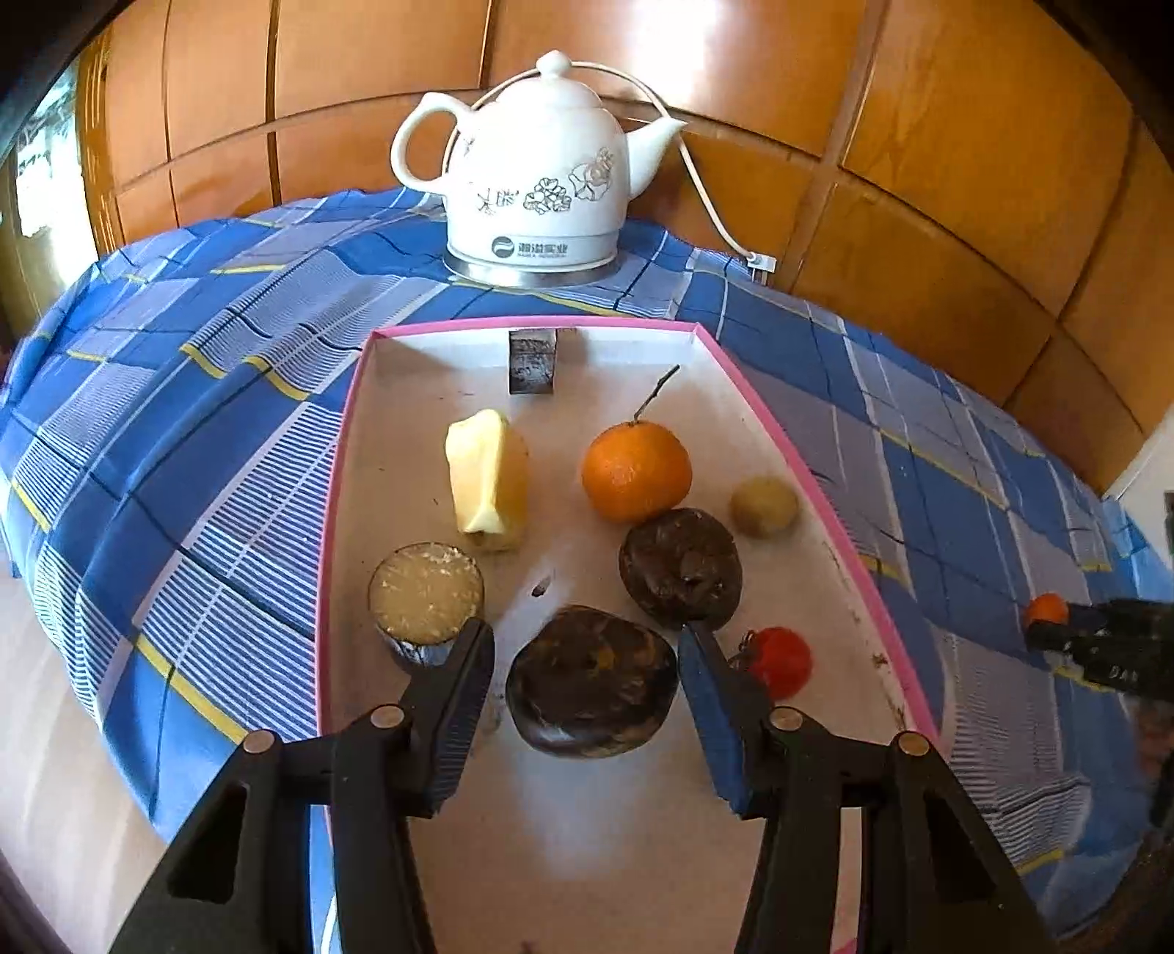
Q1. Would a person facing the camera see the white kettle to the right of the cherry tomato near <776, 650>?
A1. Yes

Q2. If every pixel's x is replaced by image width minus x, does the cherry tomato near <776, 650> then sit to the right or left of the white kettle?
A2. Left

Q3. Which of the orange near <637, 472> or the white kettle has the larger y coordinate if y increases downward in the image?
A3. The orange

Q4. Were both items moved onto the same ray from the camera without changing their distances, which would be the occluder, the cherry tomato near <776, 650> or the white kettle?
A4. The cherry tomato

Q5. Pulled directly away from the camera, would the white kettle lead the way ahead of the cherry tomato near <776, 650>?
A5. Yes

